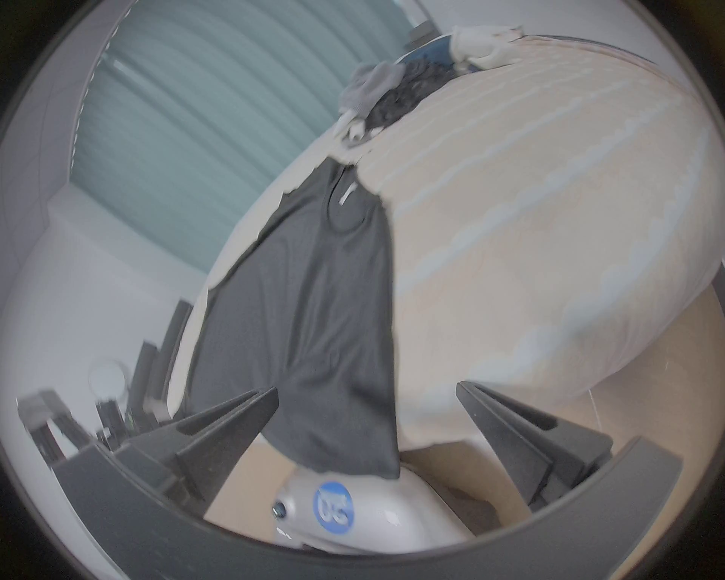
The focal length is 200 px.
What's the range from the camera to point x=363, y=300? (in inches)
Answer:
The camera is 5.8 in from point x=363, y=300.
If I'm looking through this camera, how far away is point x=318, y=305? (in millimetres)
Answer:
179 mm from the camera.
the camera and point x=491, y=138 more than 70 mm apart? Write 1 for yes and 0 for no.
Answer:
1
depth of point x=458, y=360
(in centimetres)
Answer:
Somewhere near 9.5 cm.
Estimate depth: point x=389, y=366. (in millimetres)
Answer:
Somewhere near 116 mm.
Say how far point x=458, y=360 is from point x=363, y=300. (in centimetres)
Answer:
Approximately 7.8 cm.
